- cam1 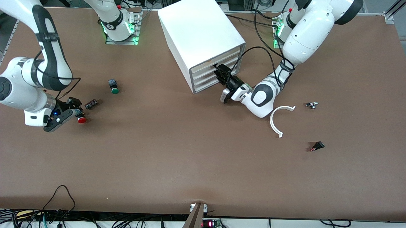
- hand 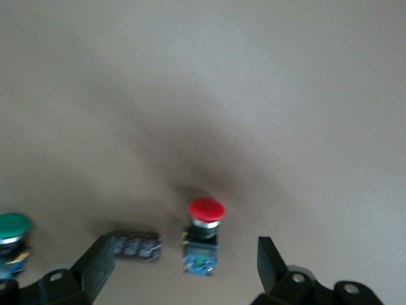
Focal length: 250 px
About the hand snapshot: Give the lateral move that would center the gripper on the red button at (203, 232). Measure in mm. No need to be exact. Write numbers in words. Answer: Eleven millimetres to the right
